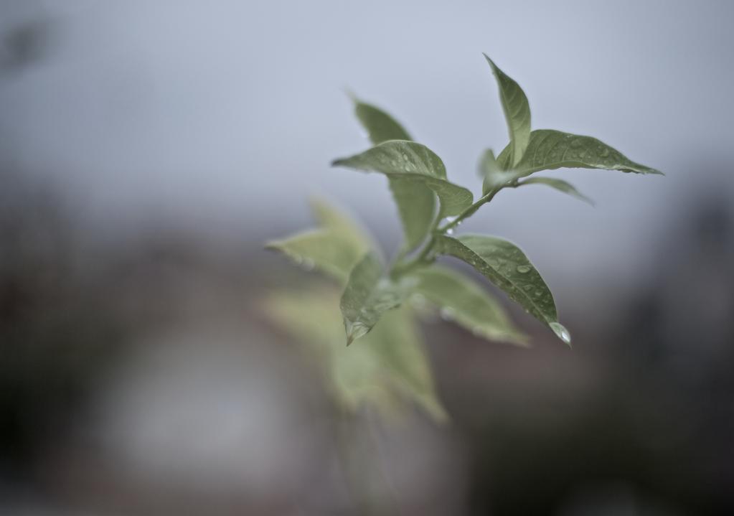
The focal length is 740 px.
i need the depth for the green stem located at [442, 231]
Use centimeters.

23 centimeters, roughly.

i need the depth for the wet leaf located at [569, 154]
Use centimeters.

Looks like 20 centimeters.

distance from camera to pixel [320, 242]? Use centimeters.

28 centimeters or so.

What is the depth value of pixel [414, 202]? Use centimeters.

That's 26 centimeters.

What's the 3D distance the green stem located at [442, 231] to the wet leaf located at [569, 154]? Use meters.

~0.05 meters

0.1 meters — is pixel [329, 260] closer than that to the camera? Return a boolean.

False

